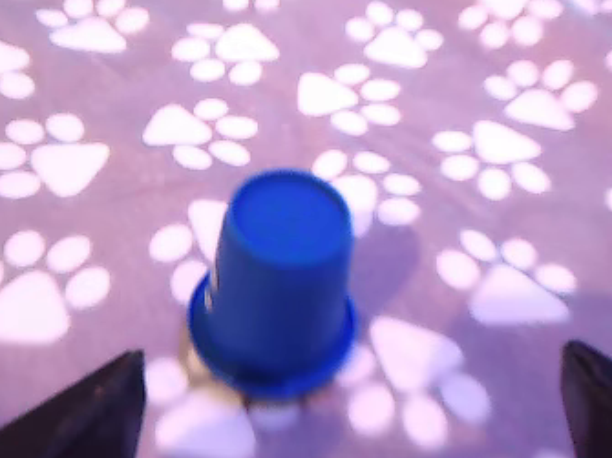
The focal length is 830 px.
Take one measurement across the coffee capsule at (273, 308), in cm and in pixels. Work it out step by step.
Real size ~ 4.7 cm
Edge pixels: (273, 170), (273, 400)
Apparent size = 400 - 170 = 230 px
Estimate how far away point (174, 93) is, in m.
0.244
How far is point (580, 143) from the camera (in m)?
0.244
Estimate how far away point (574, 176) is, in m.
0.234
